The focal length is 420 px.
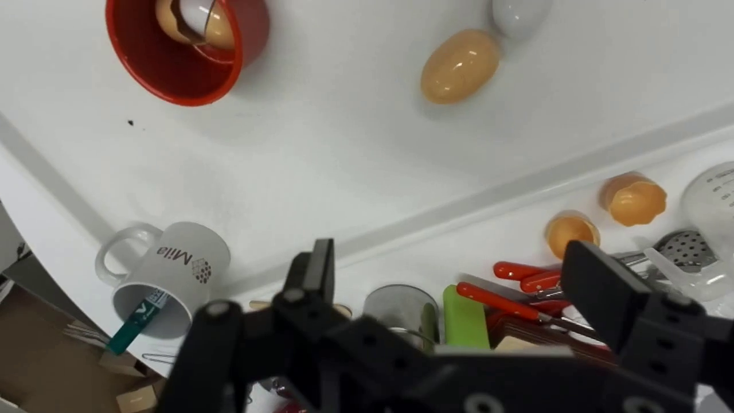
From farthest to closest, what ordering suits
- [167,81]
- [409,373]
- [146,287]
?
1. [146,287]
2. [167,81]
3. [409,373]

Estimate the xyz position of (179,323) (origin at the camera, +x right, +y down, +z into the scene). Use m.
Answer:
(-0.205, 0.126, 0.457)

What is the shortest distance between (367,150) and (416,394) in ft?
1.089

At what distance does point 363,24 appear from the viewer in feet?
1.098

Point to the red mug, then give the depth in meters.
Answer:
(178, 71), 0.322 meters

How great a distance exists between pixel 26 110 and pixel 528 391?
1.666 feet

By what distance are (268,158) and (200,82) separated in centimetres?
10.9

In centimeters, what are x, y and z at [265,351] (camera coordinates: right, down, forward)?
(-2.7, 3.8, 11.0)

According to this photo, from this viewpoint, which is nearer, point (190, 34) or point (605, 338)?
point (605, 338)

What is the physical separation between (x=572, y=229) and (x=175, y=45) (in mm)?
379

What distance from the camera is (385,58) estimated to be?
34.7 centimetres

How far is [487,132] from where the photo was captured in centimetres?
37.4

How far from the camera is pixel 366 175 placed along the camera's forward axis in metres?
0.411

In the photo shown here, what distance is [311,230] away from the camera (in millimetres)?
459

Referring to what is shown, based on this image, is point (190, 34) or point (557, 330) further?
point (557, 330)

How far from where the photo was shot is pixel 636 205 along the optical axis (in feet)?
1.173

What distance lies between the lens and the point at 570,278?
0.514 ft

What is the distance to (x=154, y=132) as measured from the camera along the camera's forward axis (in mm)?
410
